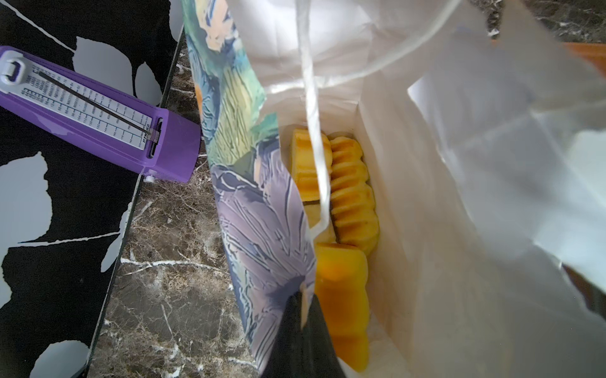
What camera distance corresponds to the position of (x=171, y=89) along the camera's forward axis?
0.382m

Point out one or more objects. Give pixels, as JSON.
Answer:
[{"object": "segmented loaf", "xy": [344, 294]}]

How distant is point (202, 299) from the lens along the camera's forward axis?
30.8 centimetres

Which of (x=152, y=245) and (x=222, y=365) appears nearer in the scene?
(x=222, y=365)

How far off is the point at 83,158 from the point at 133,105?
13.9 centimetres

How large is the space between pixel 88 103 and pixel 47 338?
0.340 meters

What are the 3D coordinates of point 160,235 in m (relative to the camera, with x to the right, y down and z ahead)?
(-0.214, 0.077, 0.333)

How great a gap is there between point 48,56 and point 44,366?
405mm

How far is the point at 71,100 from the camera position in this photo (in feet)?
0.686

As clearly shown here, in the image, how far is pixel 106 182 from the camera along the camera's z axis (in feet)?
1.166

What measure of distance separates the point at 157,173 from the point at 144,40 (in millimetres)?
251

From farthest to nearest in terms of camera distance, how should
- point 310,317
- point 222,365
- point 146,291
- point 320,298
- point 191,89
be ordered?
point 191,89 → point 146,291 → point 222,365 → point 320,298 → point 310,317

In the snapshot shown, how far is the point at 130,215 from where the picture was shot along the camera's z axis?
36.9 cm

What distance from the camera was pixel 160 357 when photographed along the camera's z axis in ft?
0.987

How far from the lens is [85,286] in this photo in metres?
0.344

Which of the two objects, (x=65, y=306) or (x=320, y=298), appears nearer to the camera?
(x=320, y=298)

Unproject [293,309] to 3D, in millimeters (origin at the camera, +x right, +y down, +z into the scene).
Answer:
(-2, 42, 76)

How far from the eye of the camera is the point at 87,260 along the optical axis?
34.3cm
